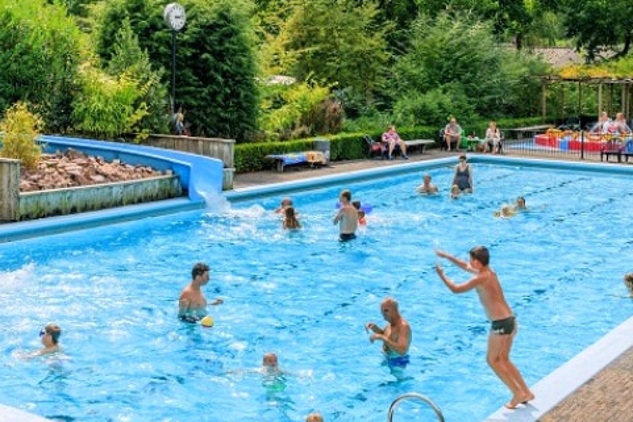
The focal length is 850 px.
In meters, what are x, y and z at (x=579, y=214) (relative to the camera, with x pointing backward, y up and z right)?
(-21.22, -0.07, 6.36)

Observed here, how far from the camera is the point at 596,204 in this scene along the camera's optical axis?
22.8 metres

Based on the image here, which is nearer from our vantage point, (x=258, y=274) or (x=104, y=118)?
(x=258, y=274)

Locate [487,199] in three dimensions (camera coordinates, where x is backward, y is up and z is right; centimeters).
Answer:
(-2302, 34, 452)

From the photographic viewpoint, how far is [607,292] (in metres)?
14.2

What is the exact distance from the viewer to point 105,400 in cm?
902

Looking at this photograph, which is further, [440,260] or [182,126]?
[182,126]

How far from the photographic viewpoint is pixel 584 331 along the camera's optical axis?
1212 centimetres

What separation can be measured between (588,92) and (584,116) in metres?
1.90

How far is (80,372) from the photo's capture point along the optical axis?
9708 millimetres

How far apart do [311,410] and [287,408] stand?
0.25 metres

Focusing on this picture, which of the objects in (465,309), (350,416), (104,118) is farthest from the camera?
(104,118)

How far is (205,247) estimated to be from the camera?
1600 centimetres

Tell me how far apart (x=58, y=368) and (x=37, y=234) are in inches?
243

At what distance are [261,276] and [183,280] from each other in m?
1.34

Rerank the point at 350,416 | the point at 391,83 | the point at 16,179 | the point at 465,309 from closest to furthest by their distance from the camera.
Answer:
the point at 350,416 → the point at 465,309 → the point at 16,179 → the point at 391,83

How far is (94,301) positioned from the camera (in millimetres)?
12337

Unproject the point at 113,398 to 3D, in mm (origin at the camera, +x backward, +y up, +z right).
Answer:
(-9075, -1988, -2152)

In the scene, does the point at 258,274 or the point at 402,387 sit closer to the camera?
the point at 402,387

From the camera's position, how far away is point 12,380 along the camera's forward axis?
30.5ft

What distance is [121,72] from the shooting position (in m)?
22.6

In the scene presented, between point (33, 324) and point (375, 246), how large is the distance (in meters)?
7.65

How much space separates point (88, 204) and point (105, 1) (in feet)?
32.8
